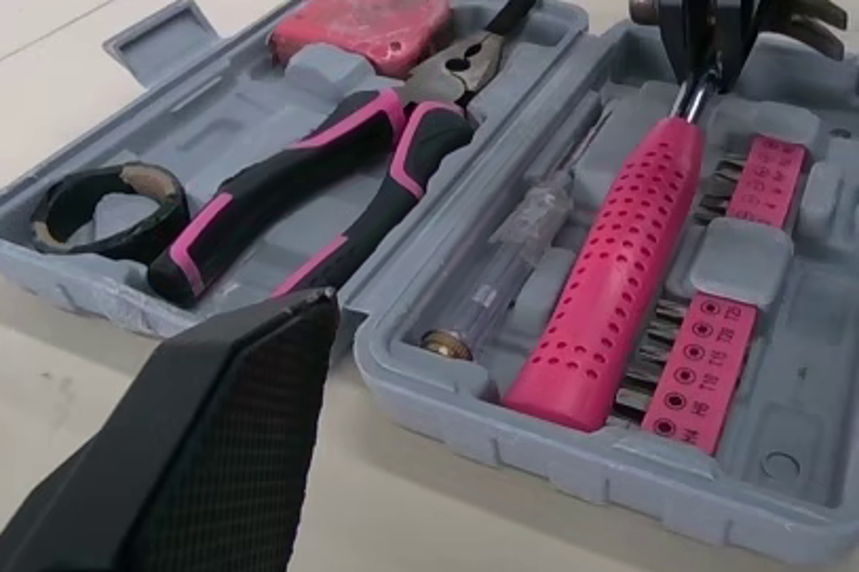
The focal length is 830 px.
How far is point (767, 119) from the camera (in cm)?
26.7
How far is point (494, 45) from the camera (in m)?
0.307
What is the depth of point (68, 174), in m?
0.245
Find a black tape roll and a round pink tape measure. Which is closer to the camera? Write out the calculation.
Black tape roll: pixel (55, 216), depth ≈ 23.4 cm
Round pink tape measure: pixel (361, 15), depth ≈ 32.1 cm
Comparison: 23.4 < 32.1
Answer: black tape roll
